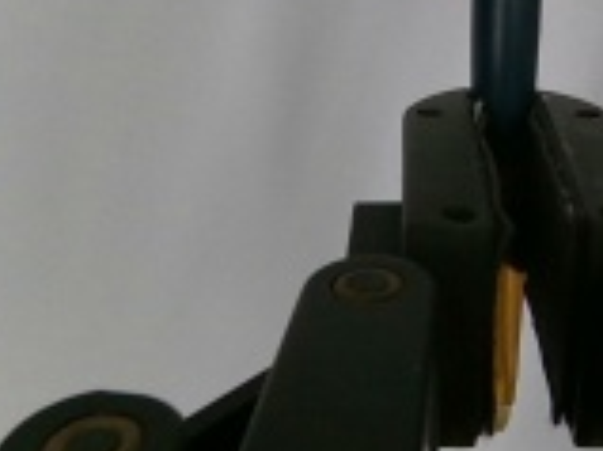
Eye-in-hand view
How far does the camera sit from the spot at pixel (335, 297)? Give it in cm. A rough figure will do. 7 cm.
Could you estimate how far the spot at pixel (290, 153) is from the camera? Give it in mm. Close to 184 mm.
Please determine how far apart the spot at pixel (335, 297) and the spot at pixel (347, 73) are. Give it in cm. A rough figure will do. I get 11 cm.
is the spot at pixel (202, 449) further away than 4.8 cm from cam Yes.
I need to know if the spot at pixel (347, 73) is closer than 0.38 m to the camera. Yes.
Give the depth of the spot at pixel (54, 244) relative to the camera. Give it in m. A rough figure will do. Its depth is about 0.20 m.
